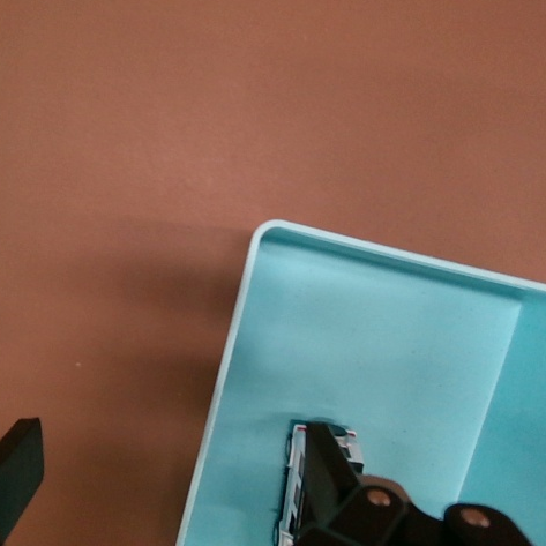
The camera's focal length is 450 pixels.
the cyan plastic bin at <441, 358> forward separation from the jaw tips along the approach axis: 196 millimetres
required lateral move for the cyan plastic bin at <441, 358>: right
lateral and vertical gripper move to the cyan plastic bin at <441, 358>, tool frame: right: 205 millimetres / down: 35 millimetres
